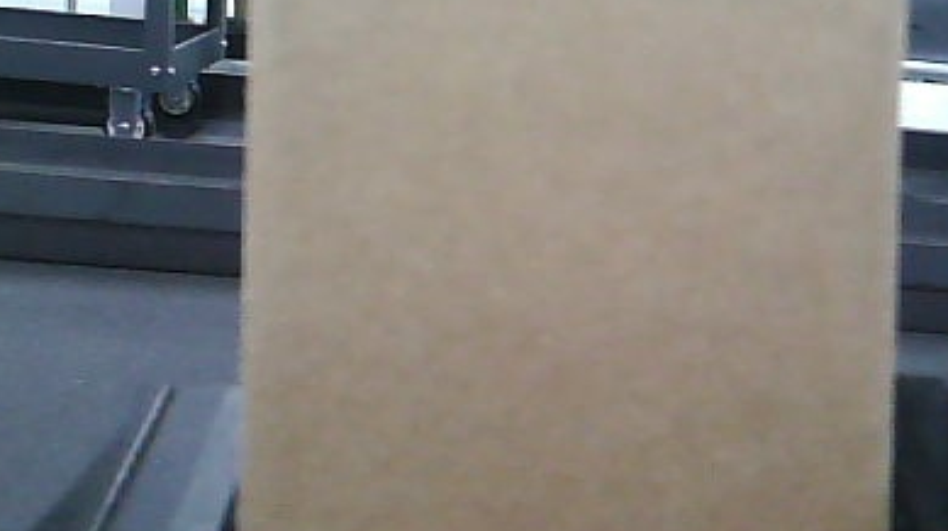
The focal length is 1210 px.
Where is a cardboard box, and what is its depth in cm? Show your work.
Location: (571, 125)
Endpoints: (246, 168), (897, 172)
Size in pixels = √((897 - 246)² + (172 - 168)²) = 651 px
True size ≈ 5.1 cm
Distance = focal length × true size / size in pixels = 1210 × 5.1 / 651 = 9.5 cm
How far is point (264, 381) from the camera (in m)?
0.093
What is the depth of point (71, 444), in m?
0.753
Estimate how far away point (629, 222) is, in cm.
9.3
